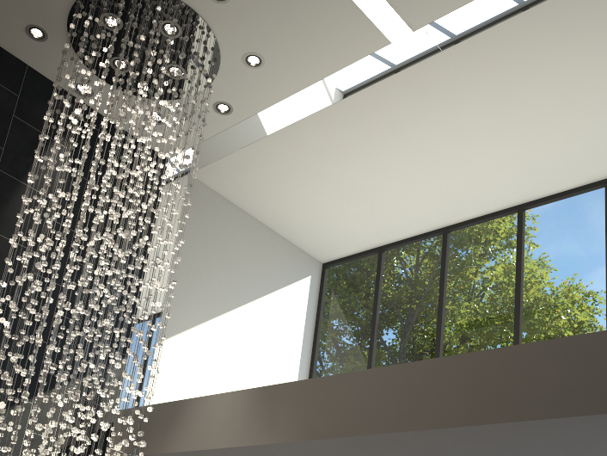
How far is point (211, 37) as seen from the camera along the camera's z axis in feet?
21.3

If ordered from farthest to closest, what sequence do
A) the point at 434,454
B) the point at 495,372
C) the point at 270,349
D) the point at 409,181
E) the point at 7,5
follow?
the point at 270,349
the point at 409,181
the point at 7,5
the point at 434,454
the point at 495,372

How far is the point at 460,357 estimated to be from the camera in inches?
191

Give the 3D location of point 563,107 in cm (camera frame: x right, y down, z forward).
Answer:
(219, -97, 679)

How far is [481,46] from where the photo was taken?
20.7 ft

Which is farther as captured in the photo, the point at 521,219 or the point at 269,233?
the point at 269,233

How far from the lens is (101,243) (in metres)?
7.06

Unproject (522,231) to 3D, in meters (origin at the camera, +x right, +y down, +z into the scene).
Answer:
(2.22, 0.06, 7.89)

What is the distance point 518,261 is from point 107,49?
440 cm

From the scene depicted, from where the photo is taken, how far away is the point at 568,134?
23.2 feet

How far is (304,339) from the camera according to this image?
8.99 meters

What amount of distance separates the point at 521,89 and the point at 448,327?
8.23ft

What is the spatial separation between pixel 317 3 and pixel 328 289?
409 centimetres

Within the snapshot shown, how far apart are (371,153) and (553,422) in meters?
3.86

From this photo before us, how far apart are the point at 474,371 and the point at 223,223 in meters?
4.30

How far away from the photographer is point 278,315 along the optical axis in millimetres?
8732

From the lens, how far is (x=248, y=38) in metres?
6.47

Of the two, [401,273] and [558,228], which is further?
[401,273]

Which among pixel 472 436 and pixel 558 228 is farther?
pixel 558 228

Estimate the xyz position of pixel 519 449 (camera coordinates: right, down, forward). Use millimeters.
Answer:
(1454, 1471, 4881)

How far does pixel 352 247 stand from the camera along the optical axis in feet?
30.2

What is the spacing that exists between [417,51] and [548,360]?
9.74 feet

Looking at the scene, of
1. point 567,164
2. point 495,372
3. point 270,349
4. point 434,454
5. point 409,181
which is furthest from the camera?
point 270,349
